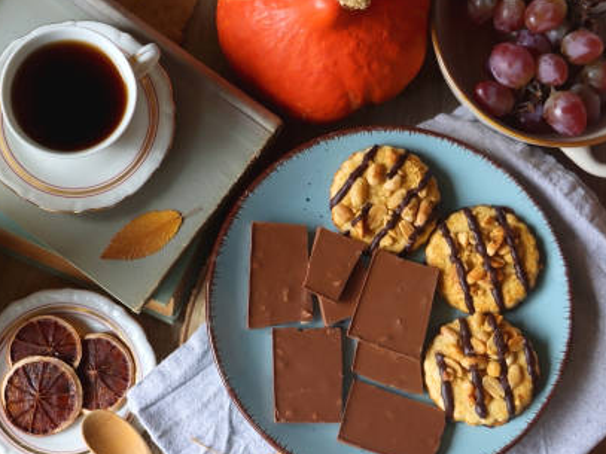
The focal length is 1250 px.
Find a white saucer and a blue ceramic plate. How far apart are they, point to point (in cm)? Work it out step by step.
White saucer: at (88, 168), depth ≈ 84.3 cm
Blue ceramic plate: at (311, 209), depth ≈ 89.6 cm
Difference in the image plane ≈ 15.6 cm
Depth difference = 89.6 − 84.3 = 5.3 cm
Total distance = √(difference in the image plane² + depth difference²) = √(15.6² + 5.3²) = 16.5 cm
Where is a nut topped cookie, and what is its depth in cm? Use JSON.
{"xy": [484, 259], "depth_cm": 86.6}
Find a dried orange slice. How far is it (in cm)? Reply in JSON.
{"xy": [40, 395], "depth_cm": 91.2}
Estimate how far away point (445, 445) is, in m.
0.879
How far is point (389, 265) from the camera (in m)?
0.874
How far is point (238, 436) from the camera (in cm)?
90.8
